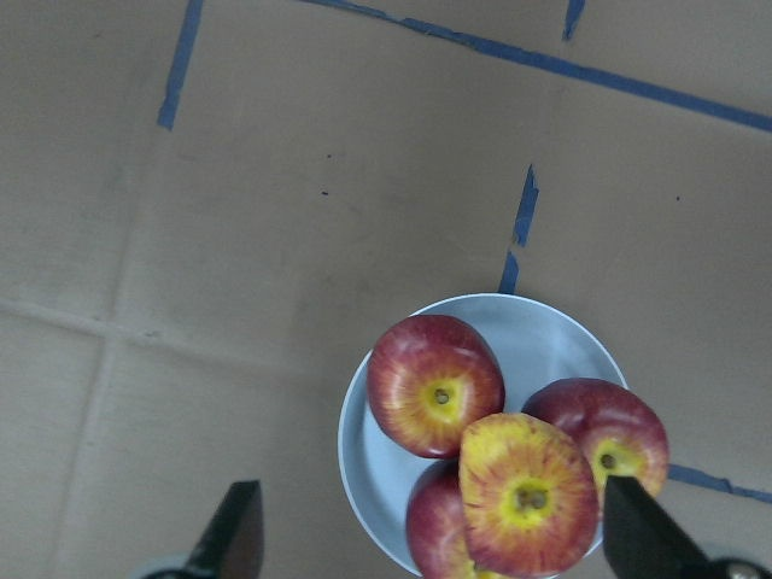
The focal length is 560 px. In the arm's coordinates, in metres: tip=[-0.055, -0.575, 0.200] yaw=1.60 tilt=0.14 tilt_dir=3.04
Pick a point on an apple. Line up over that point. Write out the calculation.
Apple: pixel (436, 379)
Spot straight below the gripper: (409, 416)
Gap right in the picture ≈ 0.014 m
Gap up in the picture ≈ 0.019 m
Picture right, in the arm's axes = (cos(yaw), sin(yaw)) = (cos(1.60), sin(1.60)) = (-0.029, 1.000)
Picture up, in the arm's axes = (-sin(yaw), cos(yaw)) = (-1.000, -0.029)
Move = gap right * picture right + gap up * picture up = 0.014 * (-0.029, 1.000) + 0.019 * (-1.000, -0.029) = (-0.019, 0.013) m
Target = tip + move = (-0.055, -0.575) + (-0.019, 0.013) = (-0.074, -0.562) m
Length of the move = sqrt((-0.019)^2 + 0.013^2) = 0.023 m
Already lined up (within 0.02 m)? 0.023 >= 0.02, so no
